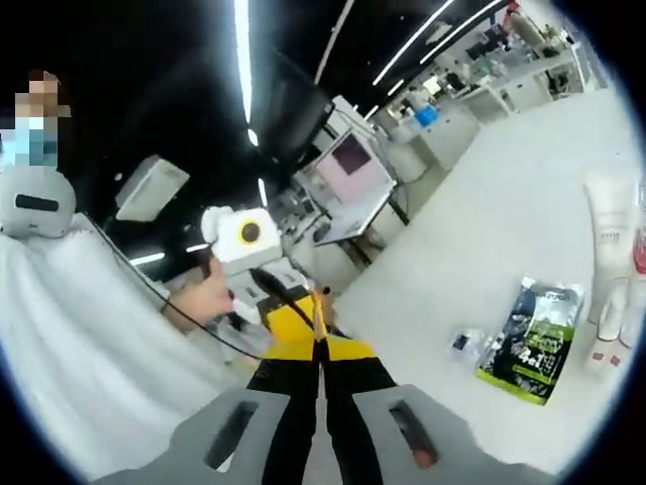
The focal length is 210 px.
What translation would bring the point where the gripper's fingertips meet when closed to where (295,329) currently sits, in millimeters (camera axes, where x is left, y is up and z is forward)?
(31, -13, 30)

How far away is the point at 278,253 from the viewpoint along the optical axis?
25.1cm

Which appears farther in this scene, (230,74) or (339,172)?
(230,74)

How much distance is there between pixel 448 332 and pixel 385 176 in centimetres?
56.0

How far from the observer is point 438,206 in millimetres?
621

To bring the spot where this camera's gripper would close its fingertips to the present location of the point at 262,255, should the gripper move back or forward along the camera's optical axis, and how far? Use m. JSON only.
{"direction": "forward", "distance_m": 0.111}

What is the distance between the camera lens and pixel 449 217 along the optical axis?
521mm

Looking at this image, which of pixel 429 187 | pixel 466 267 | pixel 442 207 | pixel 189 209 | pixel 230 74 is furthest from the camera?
pixel 189 209

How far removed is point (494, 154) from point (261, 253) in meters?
0.83

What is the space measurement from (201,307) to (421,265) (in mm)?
465

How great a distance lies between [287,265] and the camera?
245 mm

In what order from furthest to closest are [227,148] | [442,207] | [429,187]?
[227,148], [429,187], [442,207]

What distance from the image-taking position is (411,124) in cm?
272.0

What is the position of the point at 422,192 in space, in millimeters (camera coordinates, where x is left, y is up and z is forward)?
(-1505, 743, 2826)

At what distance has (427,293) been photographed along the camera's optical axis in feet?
1.25

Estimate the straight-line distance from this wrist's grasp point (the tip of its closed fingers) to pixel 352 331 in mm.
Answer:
371

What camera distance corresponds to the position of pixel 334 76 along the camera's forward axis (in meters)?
3.29

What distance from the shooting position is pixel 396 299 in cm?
44.3

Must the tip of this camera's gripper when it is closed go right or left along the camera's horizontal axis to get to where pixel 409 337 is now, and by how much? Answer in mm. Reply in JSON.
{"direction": "right", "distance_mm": 145}

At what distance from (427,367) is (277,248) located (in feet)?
0.90

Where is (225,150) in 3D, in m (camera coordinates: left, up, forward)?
(1.557, 1.539, 3.059)

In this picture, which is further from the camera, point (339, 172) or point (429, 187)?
point (429, 187)

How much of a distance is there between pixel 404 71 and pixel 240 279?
5296 millimetres

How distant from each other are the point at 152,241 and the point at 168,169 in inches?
89.40

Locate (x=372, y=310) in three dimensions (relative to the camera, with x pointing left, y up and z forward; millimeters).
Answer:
(-125, -158, 474)

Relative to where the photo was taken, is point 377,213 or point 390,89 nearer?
point 377,213

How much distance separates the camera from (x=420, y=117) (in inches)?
95.19
